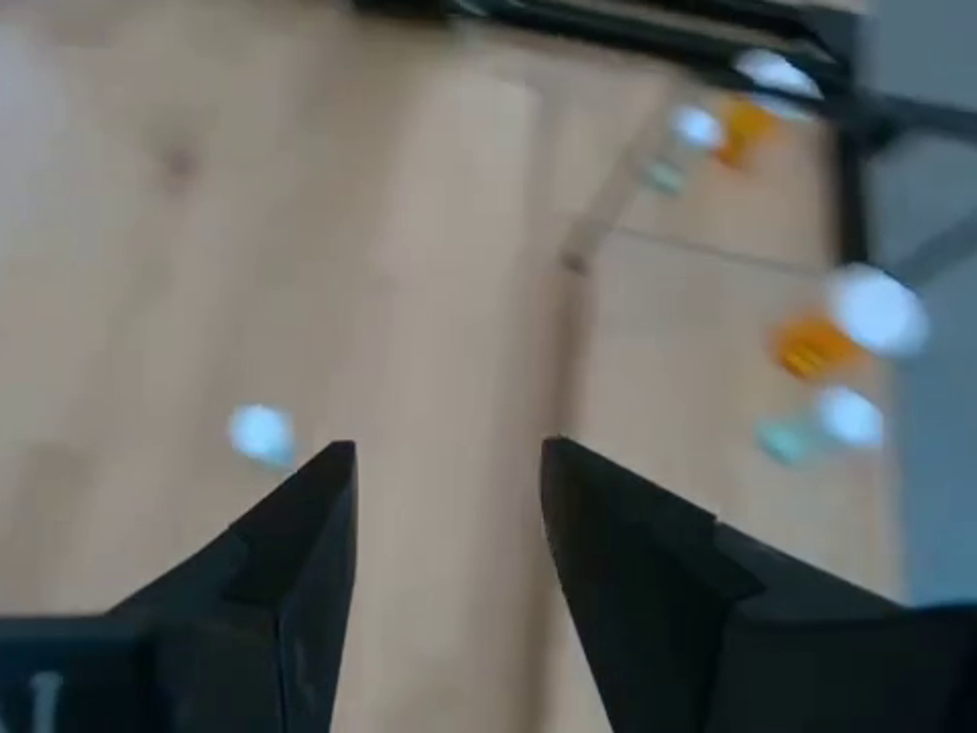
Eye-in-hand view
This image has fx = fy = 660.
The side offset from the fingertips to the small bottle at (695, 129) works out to 20 cm right.
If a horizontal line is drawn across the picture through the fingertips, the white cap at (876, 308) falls above it.
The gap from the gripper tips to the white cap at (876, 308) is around 36 cm.
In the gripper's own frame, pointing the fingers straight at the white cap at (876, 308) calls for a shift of 26 cm right and 4 cm down.
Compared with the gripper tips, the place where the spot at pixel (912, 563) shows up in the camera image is lower.
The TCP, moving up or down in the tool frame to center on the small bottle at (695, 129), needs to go 5 cm up.
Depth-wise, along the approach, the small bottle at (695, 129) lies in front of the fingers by 38 cm.
